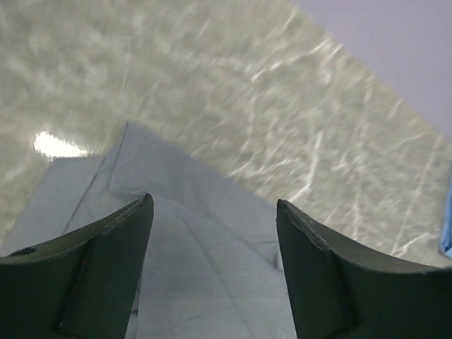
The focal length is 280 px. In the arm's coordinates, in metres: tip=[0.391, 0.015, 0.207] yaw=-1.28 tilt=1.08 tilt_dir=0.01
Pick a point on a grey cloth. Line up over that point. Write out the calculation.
Grey cloth: pixel (212, 282)
Going straight down, the gripper lands at: (146, 205)
Error right in the image: about 0.082 m
Error up in the image: about -0.092 m
Image right, in the arm's axes = (cos(yaw), sin(yaw)) = (cos(-1.28), sin(-1.28)) = (0.287, -0.958)
Image up, in the arm's axes = (-sin(yaw), cos(yaw)) = (0.958, 0.287)
Move = error right * image right + error up * image up = 0.082 * (0.287, -0.958) + (-0.092) * (0.958, 0.287) = (-0.065, -0.105) m
Target = tip + move = (0.391, 0.015) + (-0.065, -0.105) = (0.326, -0.090) m
Distance to move = sqrt((-0.065)^2 + (-0.105)^2) = 0.123 m
Lined up already (within 0.02 m)? 0.123 >= 0.02, so no
